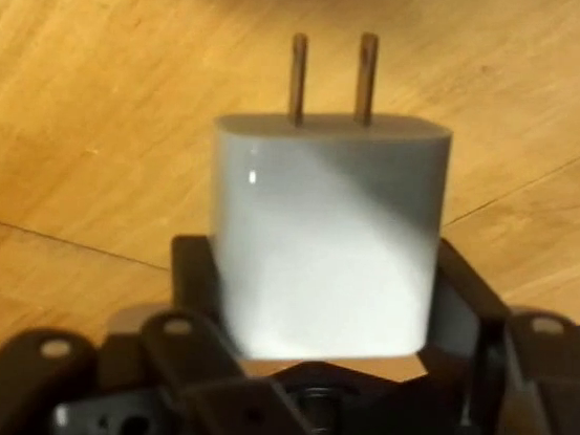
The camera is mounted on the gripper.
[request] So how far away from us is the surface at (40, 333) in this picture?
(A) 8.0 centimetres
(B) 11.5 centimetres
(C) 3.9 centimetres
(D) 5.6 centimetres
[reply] B
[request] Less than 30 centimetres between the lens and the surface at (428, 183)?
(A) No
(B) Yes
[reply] B
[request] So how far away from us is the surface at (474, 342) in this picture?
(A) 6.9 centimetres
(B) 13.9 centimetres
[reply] B
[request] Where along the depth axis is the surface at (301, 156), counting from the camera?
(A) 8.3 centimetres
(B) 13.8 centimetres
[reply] B
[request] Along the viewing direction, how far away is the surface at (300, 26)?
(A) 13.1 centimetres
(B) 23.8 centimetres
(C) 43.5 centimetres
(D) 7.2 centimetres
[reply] B
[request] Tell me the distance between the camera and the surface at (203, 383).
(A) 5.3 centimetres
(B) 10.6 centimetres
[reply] B
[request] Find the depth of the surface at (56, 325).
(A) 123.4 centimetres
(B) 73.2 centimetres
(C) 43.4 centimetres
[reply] C
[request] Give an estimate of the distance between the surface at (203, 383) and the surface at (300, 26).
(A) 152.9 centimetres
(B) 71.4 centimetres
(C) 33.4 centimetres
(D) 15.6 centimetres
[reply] D
